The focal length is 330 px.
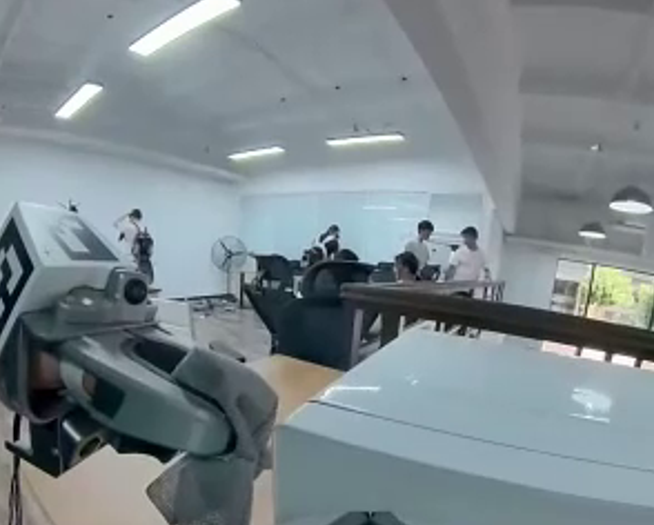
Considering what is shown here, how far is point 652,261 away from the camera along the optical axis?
4.790 metres

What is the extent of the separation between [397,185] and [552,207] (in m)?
2.982

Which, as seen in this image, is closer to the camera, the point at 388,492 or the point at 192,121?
the point at 388,492

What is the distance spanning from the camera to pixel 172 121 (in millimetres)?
6224

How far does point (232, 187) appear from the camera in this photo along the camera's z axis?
7.350m

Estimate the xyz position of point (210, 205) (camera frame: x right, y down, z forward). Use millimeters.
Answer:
(-2379, -1199, 7016)

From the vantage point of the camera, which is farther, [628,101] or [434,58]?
[628,101]

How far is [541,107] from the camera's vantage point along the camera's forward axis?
4.268 m

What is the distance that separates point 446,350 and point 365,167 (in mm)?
6184

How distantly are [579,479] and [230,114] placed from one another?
715.7 centimetres

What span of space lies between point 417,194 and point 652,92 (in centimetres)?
381.0

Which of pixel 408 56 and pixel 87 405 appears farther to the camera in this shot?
pixel 408 56

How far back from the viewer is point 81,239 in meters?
0.215

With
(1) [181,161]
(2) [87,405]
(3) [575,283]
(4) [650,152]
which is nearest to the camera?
(2) [87,405]

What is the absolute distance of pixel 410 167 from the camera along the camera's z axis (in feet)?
19.459

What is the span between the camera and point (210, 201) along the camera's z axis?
22.980 feet

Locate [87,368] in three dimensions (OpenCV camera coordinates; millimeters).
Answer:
(-132, 50, 162)

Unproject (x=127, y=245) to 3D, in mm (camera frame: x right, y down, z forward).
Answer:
(-3326, -390, 5477)

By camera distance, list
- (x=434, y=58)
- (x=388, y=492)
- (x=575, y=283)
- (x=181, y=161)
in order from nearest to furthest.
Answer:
(x=388, y=492) → (x=434, y=58) → (x=575, y=283) → (x=181, y=161)

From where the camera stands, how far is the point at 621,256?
504.0 cm

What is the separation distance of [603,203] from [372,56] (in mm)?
4931

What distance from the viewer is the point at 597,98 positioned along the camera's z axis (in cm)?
355.2

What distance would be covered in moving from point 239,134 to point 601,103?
6.340 m
